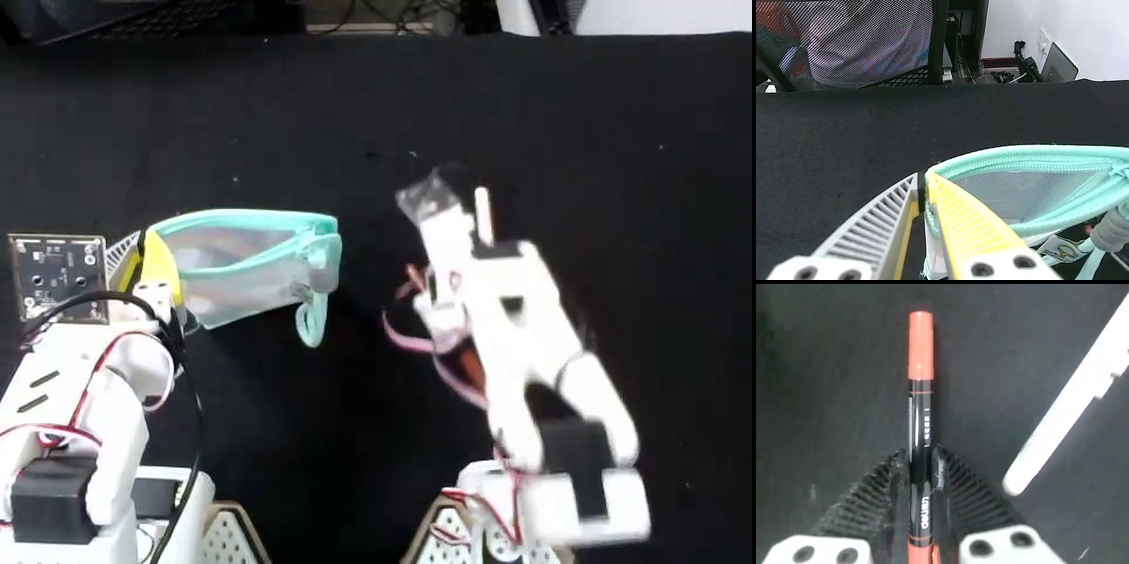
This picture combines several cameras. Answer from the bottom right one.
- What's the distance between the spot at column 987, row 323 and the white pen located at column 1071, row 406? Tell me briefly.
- Best guess: 5.8 cm.
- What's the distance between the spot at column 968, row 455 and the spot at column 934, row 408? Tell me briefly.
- Best guess: 3.1 cm.
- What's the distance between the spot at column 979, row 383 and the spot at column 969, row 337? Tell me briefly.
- Best guess: 2.2 cm.
